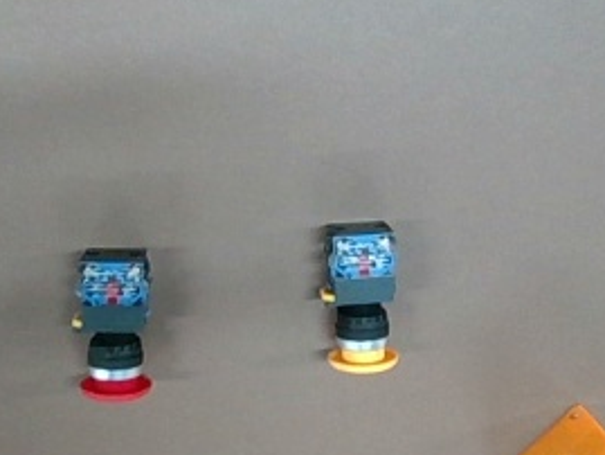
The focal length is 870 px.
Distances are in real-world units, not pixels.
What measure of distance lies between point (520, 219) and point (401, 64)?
4.31 inches

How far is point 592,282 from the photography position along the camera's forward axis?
0.50m

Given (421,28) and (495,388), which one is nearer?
(421,28)

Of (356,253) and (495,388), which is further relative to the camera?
(495,388)

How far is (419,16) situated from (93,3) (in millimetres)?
164

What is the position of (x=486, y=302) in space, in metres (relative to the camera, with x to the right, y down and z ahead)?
(0.105, 0.043, 0.494)

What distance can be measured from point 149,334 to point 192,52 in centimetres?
15.4

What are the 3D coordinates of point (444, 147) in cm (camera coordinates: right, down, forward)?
(7.6, -4.2, 47.0)

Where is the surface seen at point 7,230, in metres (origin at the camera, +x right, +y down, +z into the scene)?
(-0.156, 0.002, 0.461)

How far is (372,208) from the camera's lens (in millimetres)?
475

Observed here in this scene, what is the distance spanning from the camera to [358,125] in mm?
463

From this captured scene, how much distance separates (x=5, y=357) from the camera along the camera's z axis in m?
0.48

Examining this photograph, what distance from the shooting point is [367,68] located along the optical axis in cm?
45.6

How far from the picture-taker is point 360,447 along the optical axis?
1.670 ft

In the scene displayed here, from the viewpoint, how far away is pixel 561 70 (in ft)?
1.53

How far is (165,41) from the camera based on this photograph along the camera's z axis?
1.458 feet

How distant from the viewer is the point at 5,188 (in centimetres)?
45.5

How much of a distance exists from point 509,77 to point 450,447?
21.7 centimetres

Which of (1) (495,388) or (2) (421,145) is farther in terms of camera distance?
(1) (495,388)

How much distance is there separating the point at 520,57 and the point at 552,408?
20.7 cm

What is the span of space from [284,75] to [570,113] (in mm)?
155
